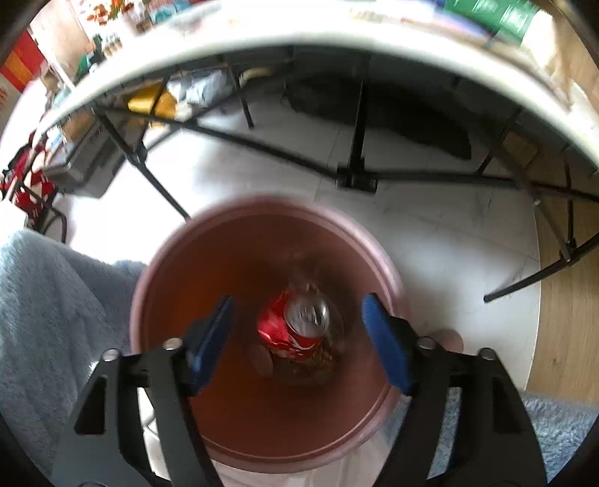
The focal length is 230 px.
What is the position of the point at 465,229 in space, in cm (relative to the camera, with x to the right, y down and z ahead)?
(45.4, -3.0, 51.5)

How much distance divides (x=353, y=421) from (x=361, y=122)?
32.4 cm

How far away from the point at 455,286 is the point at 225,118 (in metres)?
0.961

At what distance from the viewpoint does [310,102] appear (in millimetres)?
689

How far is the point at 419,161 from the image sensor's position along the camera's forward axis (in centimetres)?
61.6

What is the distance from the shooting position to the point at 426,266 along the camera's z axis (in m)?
0.500

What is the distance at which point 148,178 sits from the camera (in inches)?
15.22

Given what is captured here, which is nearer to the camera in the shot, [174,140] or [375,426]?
[375,426]

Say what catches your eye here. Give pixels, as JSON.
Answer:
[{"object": "grey fleece-covered knee", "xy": [49, 307]}, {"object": "crushed red can", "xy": [296, 328]}]

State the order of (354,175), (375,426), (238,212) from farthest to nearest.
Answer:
(354,175), (238,212), (375,426)

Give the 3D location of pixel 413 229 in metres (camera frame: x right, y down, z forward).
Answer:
(0.289, -0.028, 0.540)

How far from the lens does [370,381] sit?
0.620 ft

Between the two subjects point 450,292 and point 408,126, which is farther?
point 408,126

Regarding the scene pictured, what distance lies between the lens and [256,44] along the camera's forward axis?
63mm

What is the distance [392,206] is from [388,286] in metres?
0.447

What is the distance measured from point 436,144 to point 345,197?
374 millimetres

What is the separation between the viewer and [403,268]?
1.670ft

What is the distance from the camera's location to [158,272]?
0.201m
